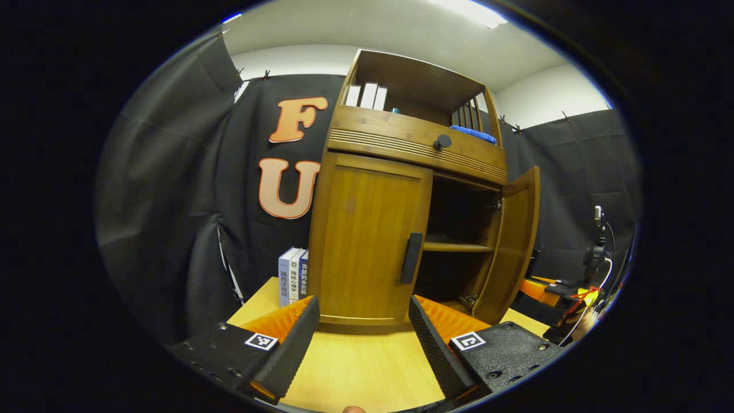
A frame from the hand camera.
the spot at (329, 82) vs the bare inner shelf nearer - The bare inner shelf.
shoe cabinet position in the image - (373, 229)
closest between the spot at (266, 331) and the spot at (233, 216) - The spot at (266, 331).
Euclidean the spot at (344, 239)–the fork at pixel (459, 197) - Not visible.
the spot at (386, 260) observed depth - 0.431 m.
